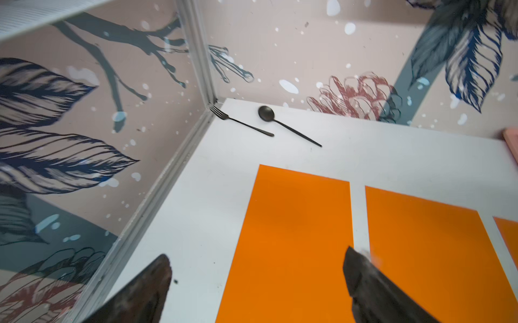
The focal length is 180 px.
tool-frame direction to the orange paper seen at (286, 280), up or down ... Down
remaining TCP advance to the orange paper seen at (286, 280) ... 4.8 inches
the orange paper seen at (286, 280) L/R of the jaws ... Right
